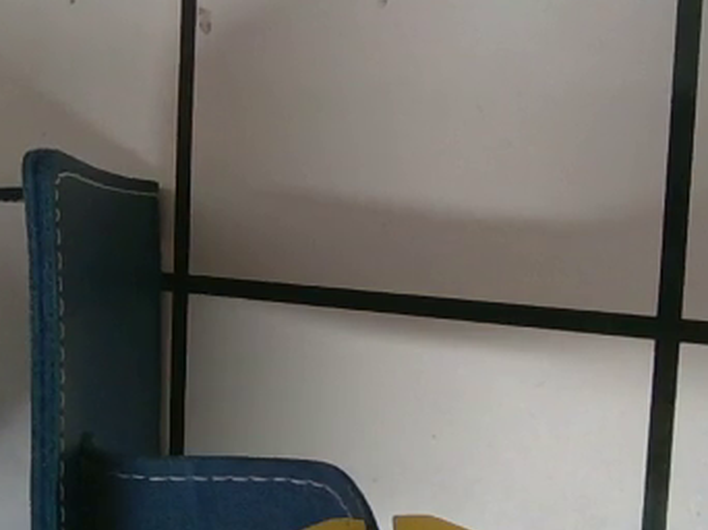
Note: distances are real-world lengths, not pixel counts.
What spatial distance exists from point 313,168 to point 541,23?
51 millimetres

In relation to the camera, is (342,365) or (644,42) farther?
(342,365)

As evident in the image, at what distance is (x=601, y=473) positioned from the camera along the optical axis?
0.471 feet

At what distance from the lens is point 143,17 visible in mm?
179

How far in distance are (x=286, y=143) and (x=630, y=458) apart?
0.088m

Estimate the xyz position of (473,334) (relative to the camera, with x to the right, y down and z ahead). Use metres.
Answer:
(0.022, 0.013, 0.152)

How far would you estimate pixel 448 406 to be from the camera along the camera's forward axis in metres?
0.155

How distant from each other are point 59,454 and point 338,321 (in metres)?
0.061

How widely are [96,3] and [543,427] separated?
0.435ft

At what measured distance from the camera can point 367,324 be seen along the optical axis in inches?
6.32

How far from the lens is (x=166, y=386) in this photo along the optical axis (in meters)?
0.181

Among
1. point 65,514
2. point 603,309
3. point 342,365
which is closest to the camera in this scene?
point 65,514

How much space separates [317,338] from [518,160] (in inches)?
2.09

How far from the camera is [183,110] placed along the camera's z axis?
17.6 cm

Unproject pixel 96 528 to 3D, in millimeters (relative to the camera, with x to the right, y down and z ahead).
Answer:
(-39, 40, 125)

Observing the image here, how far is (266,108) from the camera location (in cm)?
16.7

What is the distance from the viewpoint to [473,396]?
15.3 centimetres

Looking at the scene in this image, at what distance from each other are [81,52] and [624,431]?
14.1 cm

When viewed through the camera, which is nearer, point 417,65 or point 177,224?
point 417,65

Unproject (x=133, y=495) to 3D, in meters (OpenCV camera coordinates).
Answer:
(-0.033, 0.034, 0.122)

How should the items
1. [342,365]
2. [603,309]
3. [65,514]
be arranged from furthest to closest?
[342,365]
[603,309]
[65,514]

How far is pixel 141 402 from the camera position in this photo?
0.167 meters

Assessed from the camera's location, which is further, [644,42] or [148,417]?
[148,417]
